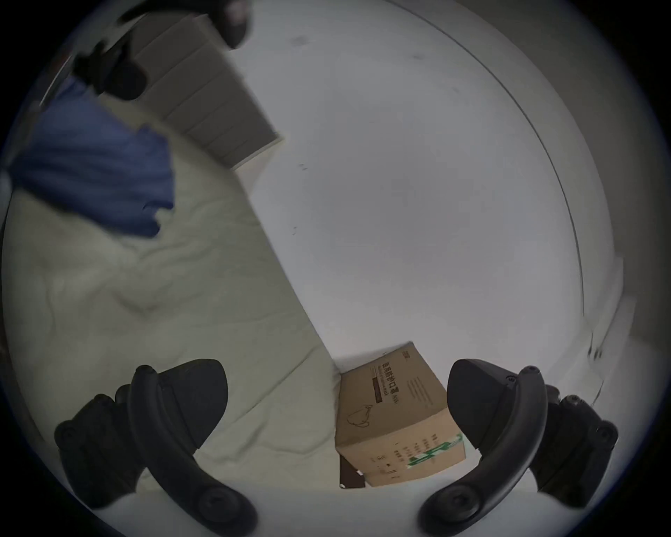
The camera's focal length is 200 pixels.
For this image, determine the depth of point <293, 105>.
106 centimetres

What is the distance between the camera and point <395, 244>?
111 centimetres

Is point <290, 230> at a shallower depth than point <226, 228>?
no

